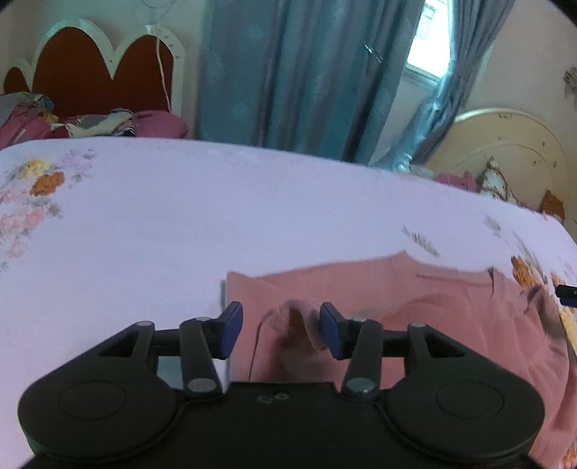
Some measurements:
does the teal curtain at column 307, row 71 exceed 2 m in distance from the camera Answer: No.
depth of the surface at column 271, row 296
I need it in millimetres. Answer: Its depth is about 209 mm.
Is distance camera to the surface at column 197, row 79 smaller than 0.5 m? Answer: No.
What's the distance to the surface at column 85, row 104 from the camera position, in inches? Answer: The camera is 38.9 in from the surface at column 85, row 104.
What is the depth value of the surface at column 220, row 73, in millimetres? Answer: Depth: 976 mm.
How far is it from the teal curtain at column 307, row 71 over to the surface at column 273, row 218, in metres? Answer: Around 1.012 m.
